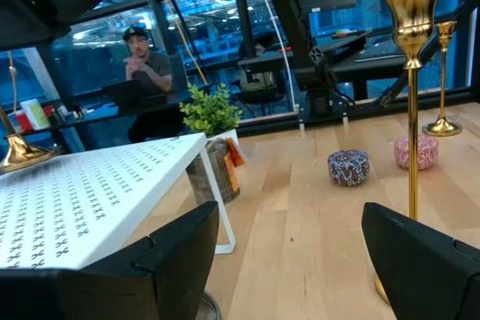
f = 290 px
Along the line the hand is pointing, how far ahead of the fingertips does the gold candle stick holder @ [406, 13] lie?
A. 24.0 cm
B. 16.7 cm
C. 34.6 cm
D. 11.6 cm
D.
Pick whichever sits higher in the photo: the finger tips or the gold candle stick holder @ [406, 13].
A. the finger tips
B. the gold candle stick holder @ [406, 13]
B.
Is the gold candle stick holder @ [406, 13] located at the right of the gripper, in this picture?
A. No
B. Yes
B.
